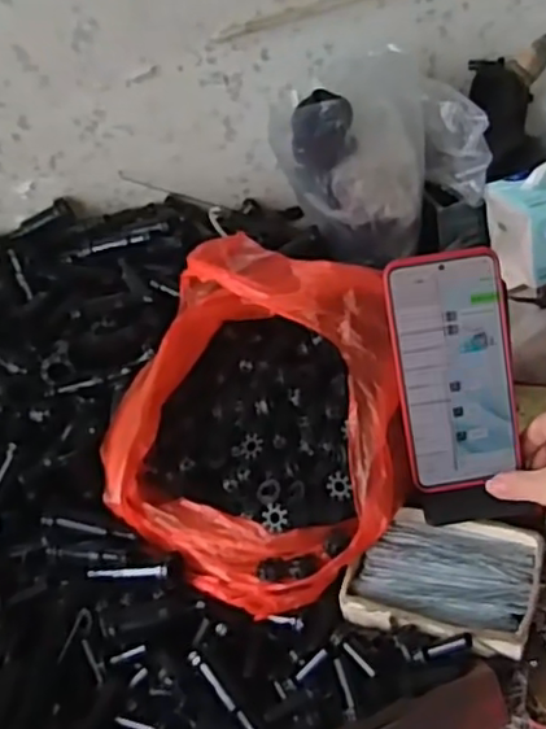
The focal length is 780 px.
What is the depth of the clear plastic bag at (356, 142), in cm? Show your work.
Edges: (377, 47), (377, 267)
Physical size across the view ≈ 20.2 cm
Size in pixels = 267 − 47 = 220 px
Distance = focal length × physical size / size in pixels = 780 × 20.2 / 220 = 71.6 cm
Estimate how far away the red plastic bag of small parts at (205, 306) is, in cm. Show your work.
Edges: (254, 241), (254, 618)
Physical size across the view ≈ 27.0 cm
Size in pixels = 618 − 241 = 377 px
Distance = focal length × physical size / size in pixels = 780 × 27.0 / 377 = 55.9 cm
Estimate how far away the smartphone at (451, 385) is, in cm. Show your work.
Edges: (439, 252), (473, 485)
Physical size across the view ≈ 16.0 cm
Size in pixels = √((473 − 439)² + (485 − 252)²) = 235 px
Distance = focal length × physical size / size in pixels = 780 × 16.0 / 235 = 53.1 cm
